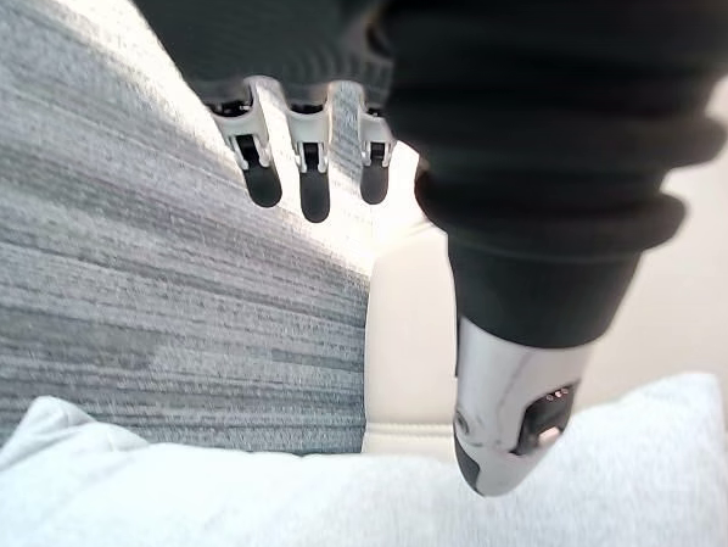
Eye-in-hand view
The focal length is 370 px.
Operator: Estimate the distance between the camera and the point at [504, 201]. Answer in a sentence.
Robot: Its depth is about 2.4 inches.
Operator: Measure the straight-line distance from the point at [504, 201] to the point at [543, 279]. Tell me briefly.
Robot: Somewhere around 0.6 inches.
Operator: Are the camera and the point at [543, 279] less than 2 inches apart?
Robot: Nope.
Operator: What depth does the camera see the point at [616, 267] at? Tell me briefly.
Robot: About 2.5 inches.
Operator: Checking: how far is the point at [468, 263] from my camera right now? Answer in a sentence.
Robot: I'd estimate 2.8 inches.
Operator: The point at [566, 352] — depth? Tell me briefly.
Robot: 3.0 inches.
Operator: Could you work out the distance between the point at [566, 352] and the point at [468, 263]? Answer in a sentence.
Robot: I get 1.2 inches.
